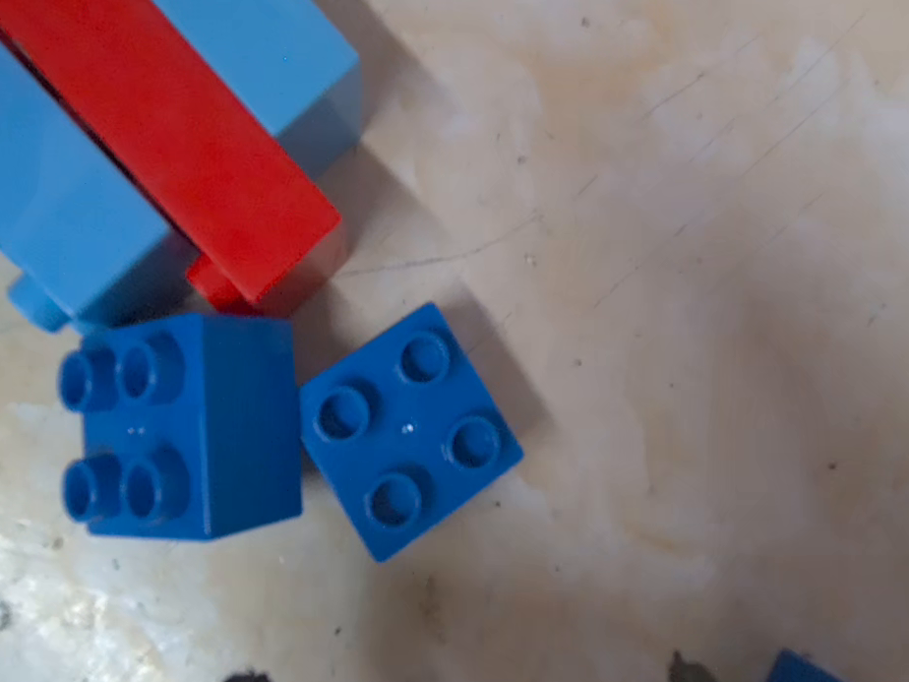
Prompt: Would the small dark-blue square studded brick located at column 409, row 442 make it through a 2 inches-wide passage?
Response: Yes.

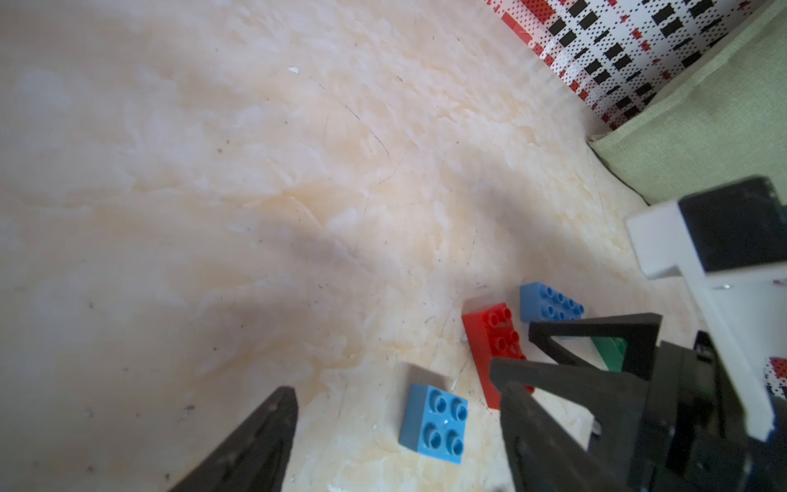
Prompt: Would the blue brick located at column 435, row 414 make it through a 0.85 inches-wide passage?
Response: No.

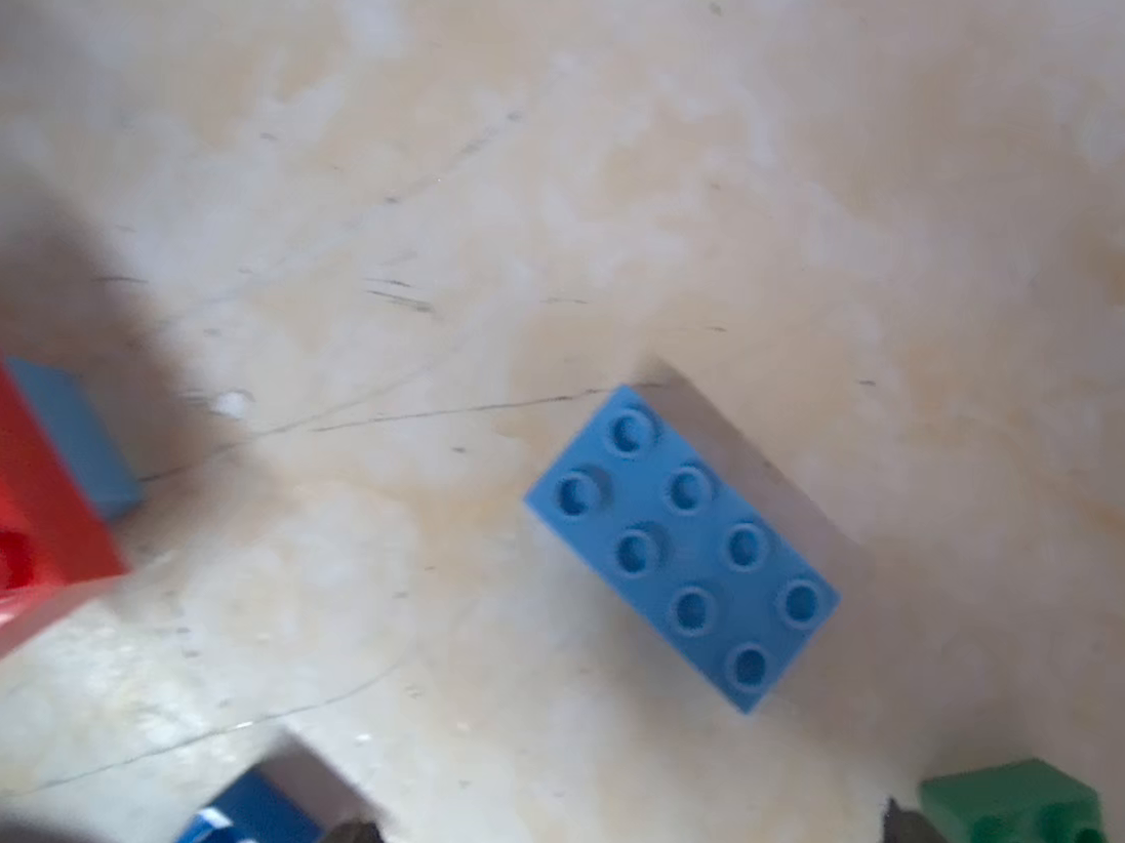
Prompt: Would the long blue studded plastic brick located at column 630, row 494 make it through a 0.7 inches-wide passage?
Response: No.

